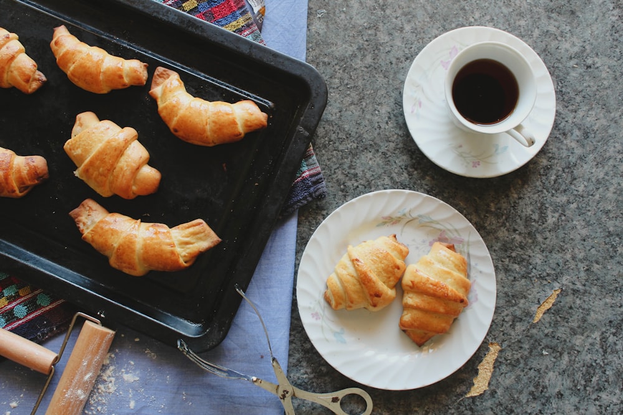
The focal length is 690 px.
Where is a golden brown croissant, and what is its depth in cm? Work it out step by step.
Pixel: (141, 240)
Edge pixels: (78, 228), (215, 245)
Size in the image = sqrt((215 - 78)^2 + (245 - 228)^2) = 138 px
Real size: about 12.5 cm
Distance from the camera = focal length * real size / size in the image = 690 * 12.5 / 138 = 62.5 cm
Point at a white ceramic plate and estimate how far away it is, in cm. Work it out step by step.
Pixel: (380, 330)
Edge pixels: (390, 389), (397, 190)
Size in the image = sqrt((397 - 390)^2 + (389 - 190)^2) = 199 px
Real size: about 18.9 cm
Distance from the camera = focal length * real size / size in the image = 690 * 18.9 / 199 = 65.5 cm
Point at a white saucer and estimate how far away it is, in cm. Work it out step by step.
Pixel: (455, 138)
Edge pixels: (413, 62), (529, 159)
Size in the image = sqrt((529 - 413)^2 + (159 - 62)^2) = 151 px
Real size: about 14.3 cm
Distance from the camera = focal length * real size / size in the image = 690 * 14.3 / 151 = 65.3 cm
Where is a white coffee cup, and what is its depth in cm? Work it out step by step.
Pixel: (491, 90)
Edge pixels: (465, 48), (526, 146)
Size in the image = sqrt((526 - 465)^2 + (146 - 48)^2) = 115 px
Real size: about 10.7 cm
Distance from the camera = focal length * real size / size in the image = 690 * 10.7 / 115 = 64.2 cm
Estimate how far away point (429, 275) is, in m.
0.634
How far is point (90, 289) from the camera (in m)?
0.647
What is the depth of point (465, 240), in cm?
65.4
